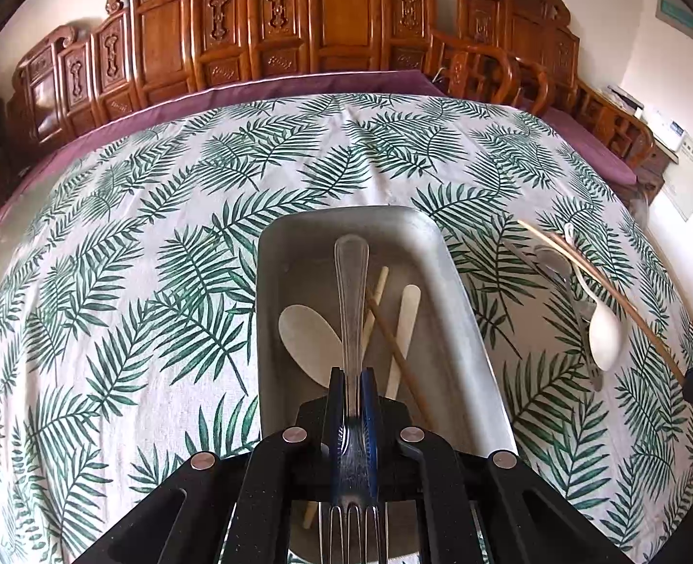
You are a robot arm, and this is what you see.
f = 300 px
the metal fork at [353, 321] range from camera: 14 centimetres
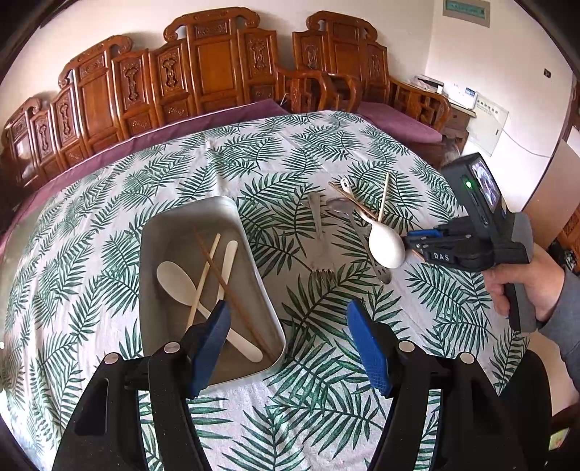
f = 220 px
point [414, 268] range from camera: 27 centimetres
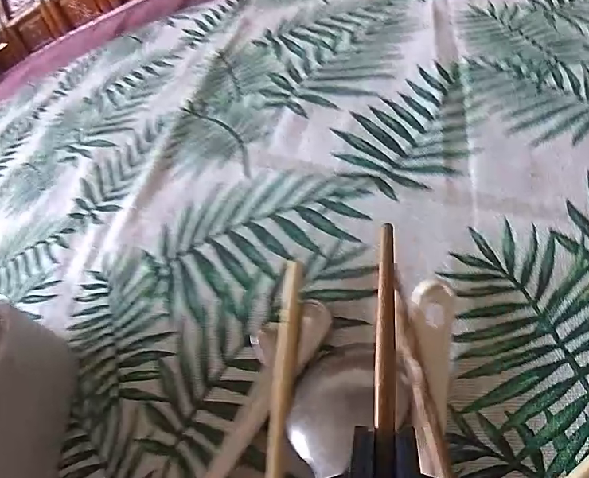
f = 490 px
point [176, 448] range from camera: 18 centimetres
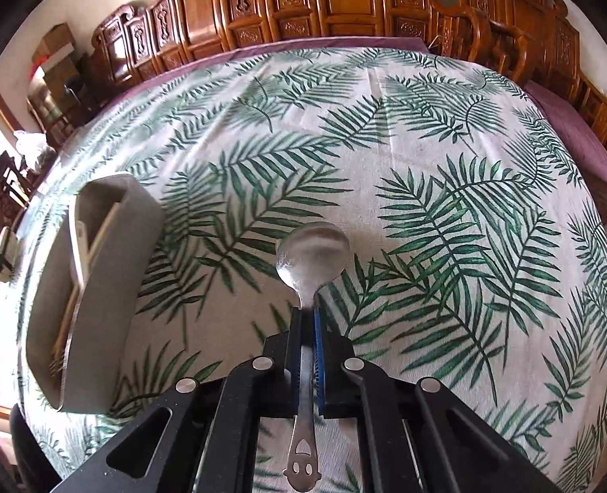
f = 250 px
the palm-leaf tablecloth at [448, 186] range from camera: 17 centimetres
